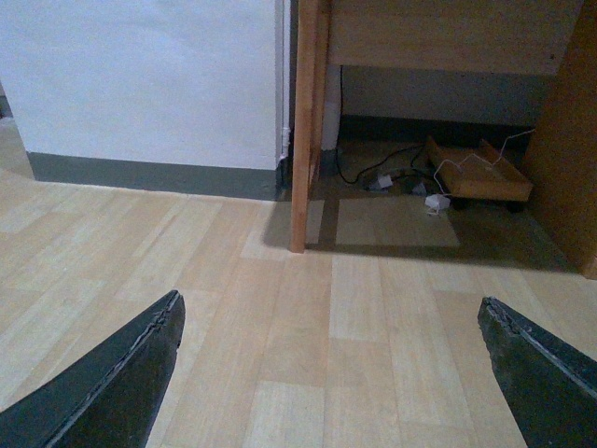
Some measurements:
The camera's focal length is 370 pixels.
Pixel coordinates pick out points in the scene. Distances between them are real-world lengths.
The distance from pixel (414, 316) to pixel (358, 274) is 175 millimeters.
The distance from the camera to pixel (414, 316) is 804 millimeters.
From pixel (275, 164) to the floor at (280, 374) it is 654 millimeters.
